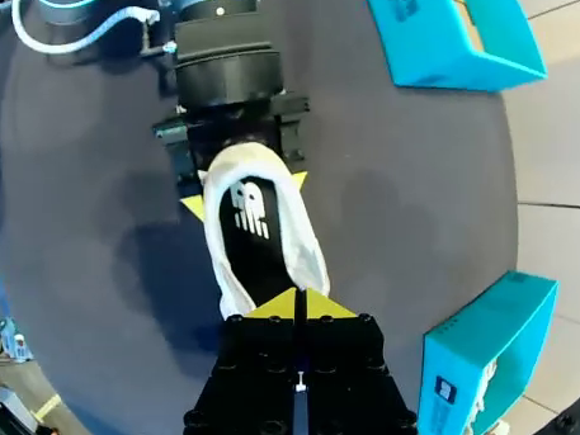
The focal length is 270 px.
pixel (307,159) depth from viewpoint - 303 mm.
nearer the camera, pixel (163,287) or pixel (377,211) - Pixel (163,287).
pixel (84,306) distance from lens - 250 mm.
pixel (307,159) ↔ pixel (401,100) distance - 170 mm.
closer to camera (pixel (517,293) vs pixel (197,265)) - Pixel (197,265).
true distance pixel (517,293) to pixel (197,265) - 568 mm.
